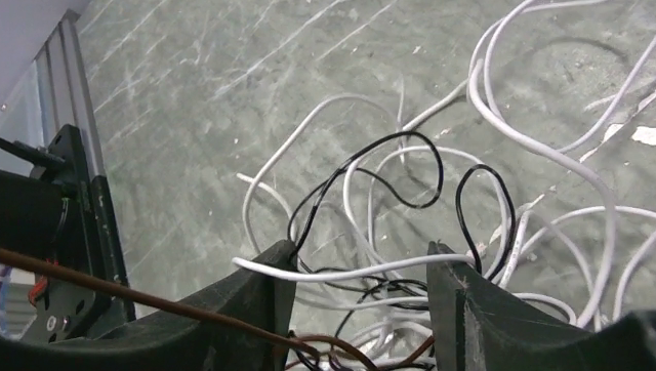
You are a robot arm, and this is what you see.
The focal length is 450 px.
From the lens, pixel (428, 221) is about 17.3 centimetres away.
From the lens, pixel (214, 127) is about 28.9 centimetres away.
From the lens, pixel (352, 284) is about 18.7 centimetres away.
From the lens, pixel (224, 41) is about 31.3 centimetres away.
From the lens, pixel (5, 223) is about 31.5 centimetres away.
From the lens, pixel (335, 313) is about 18.8 centimetres away.
The estimated depth of pixel (570, 131) from the camera is 14.8 centimetres.
